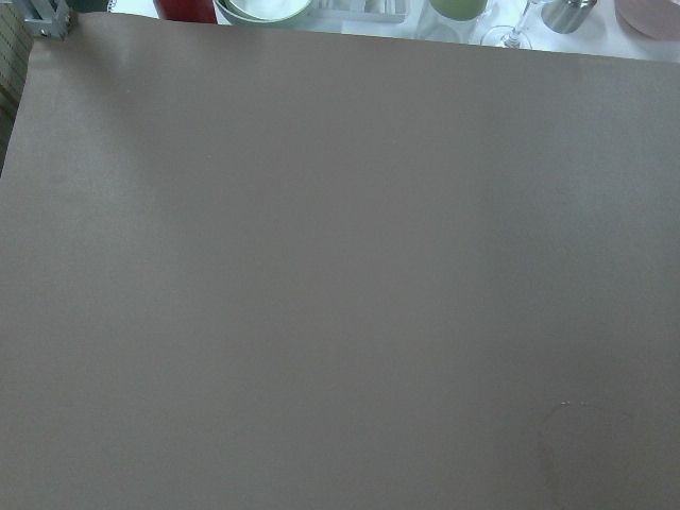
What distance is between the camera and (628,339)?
1.477 ft

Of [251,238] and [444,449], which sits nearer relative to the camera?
[444,449]

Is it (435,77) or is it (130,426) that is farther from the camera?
(435,77)

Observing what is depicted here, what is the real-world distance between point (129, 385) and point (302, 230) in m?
0.20

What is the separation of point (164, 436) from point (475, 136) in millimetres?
401

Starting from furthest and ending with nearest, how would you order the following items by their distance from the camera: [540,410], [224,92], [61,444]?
[224,92]
[540,410]
[61,444]

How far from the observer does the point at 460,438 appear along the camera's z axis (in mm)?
416

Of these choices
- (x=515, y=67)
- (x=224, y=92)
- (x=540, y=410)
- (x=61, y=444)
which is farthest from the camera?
(x=515, y=67)

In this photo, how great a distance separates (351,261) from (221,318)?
0.13m

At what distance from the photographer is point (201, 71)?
1.655ft

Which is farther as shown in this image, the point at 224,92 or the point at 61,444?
the point at 224,92

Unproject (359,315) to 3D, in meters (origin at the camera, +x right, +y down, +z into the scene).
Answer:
(0.017, 0.051, 0.441)

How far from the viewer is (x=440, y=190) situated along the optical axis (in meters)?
0.48

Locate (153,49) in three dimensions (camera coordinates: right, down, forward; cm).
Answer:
(-19.3, -21.5, 50.9)

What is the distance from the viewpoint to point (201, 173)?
0.47 metres

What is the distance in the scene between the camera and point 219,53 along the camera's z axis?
0.51 m

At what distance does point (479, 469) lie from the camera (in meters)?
0.41

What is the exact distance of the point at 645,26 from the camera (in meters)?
0.64

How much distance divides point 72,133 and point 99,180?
0.06 m

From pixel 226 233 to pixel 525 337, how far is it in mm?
287

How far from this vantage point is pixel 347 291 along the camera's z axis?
1.466 feet

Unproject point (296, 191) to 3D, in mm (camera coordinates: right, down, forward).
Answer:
(-42, -63, 472)

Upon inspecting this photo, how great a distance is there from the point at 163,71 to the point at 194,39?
5.0 cm
